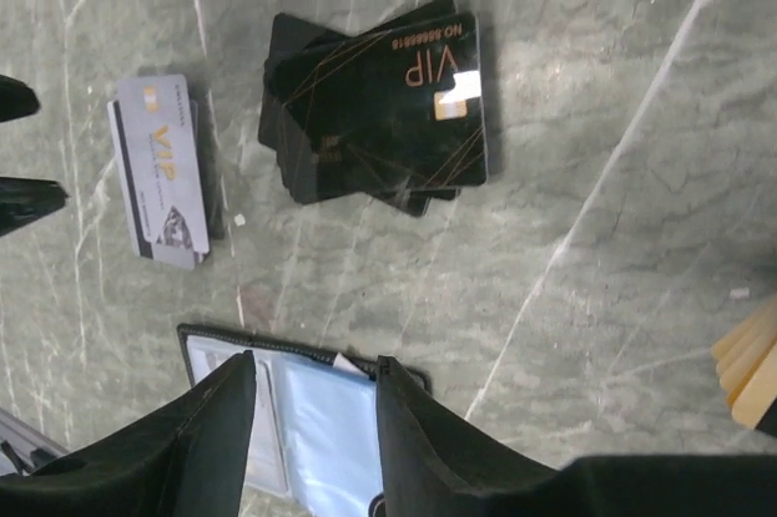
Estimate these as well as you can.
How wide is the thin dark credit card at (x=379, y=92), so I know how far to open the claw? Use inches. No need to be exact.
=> 2 in
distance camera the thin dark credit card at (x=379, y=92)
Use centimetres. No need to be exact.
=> 19 cm
